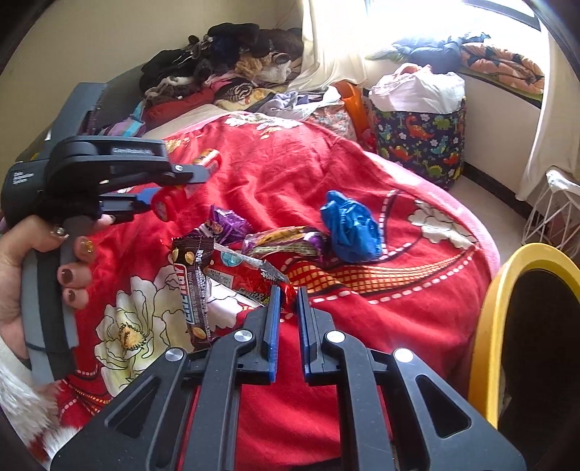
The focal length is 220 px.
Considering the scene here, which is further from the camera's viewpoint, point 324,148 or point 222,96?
point 222,96

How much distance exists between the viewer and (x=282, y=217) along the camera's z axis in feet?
0.744

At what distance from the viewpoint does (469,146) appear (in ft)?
2.901

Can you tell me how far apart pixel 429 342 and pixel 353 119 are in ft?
4.898

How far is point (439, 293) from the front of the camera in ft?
0.476

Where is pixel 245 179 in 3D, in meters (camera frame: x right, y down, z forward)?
(-0.055, -0.074, 0.274)

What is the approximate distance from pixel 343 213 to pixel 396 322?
90 millimetres

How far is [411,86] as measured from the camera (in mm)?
672

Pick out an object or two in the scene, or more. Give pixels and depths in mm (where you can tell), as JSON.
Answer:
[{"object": "dinosaur-print basket", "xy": [421, 145], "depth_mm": 828}, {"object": "tube", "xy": [208, 159], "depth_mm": 201}, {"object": "brown bar wrapper", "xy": [194, 286], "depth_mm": 135}, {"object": "red wrapper", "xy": [239, 279], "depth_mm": 133}, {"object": "yellow-rimmed bin", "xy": [486, 326]}, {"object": "white wire basket", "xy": [555, 214]}]

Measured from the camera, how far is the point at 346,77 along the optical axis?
122.7 cm

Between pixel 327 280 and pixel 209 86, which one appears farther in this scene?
pixel 209 86

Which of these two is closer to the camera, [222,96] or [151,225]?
[151,225]

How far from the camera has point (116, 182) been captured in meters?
0.112

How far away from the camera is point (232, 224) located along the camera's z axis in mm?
195

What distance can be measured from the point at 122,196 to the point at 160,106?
139.4 cm

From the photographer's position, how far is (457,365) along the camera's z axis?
0.125 metres

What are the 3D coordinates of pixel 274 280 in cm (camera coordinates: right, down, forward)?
(-0.9, 2.5, 12.8)

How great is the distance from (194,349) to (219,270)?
0.063 m
